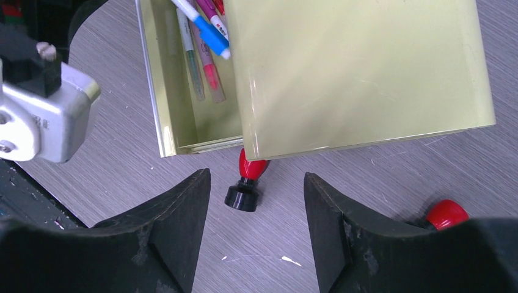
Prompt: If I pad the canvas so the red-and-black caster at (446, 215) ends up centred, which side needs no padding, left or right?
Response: left

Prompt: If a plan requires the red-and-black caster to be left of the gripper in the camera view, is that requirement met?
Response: no

